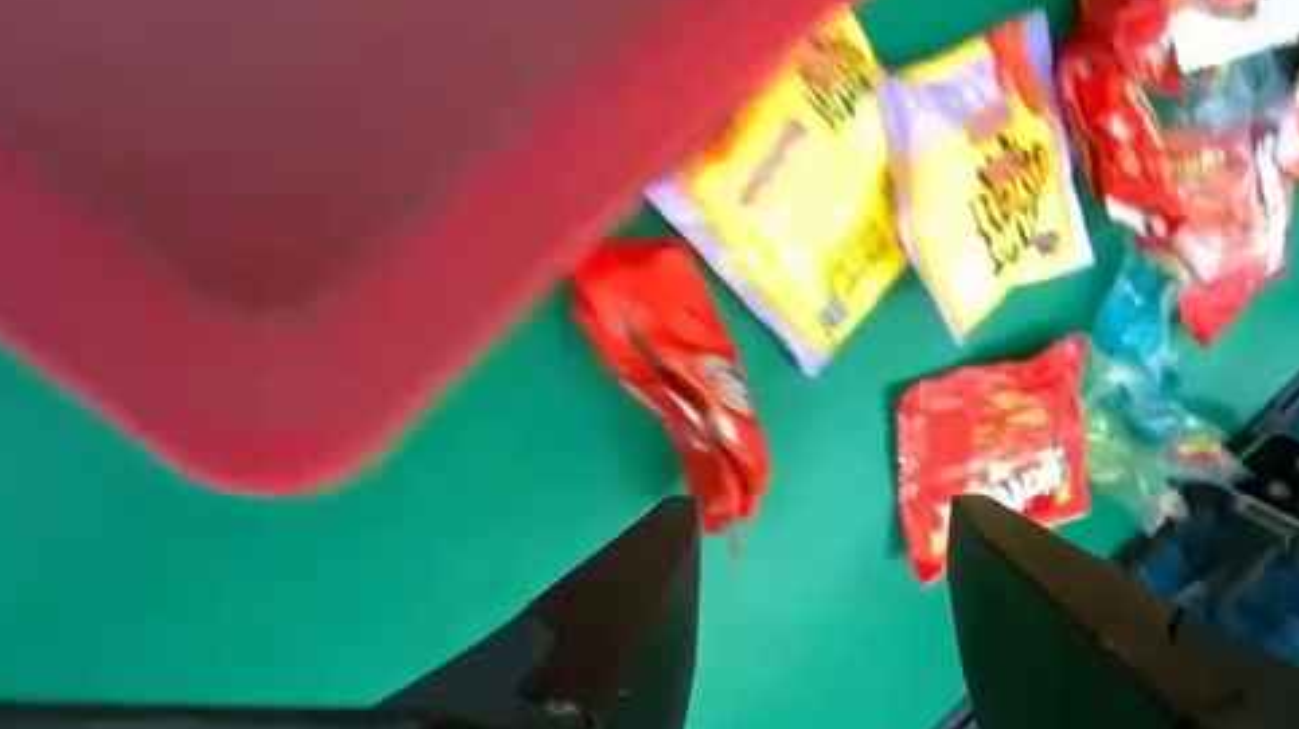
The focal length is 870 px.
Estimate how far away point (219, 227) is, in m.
0.176
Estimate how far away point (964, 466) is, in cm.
30.3
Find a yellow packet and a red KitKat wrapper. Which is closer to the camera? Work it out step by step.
Yellow packet: pixel (988, 205), depth ≈ 25.2 cm
Red KitKat wrapper: pixel (988, 418), depth ≈ 30.2 cm
Depths: 25.2 < 30.2
Closer to the camera: yellow packet
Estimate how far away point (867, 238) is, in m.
0.251
